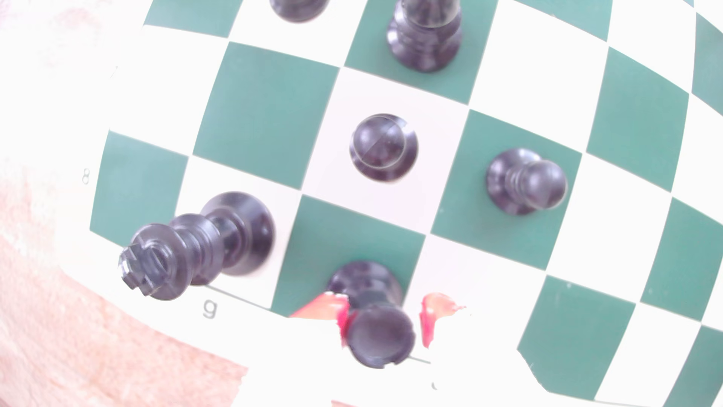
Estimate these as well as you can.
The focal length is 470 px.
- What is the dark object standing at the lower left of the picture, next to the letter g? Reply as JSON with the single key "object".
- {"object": "black chess king"}
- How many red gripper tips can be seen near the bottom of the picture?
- Two red gripper tips can be seen.
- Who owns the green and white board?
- The photo can't show who owns the board, so I can't tell.
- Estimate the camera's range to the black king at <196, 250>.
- Looks like 8.8 cm.
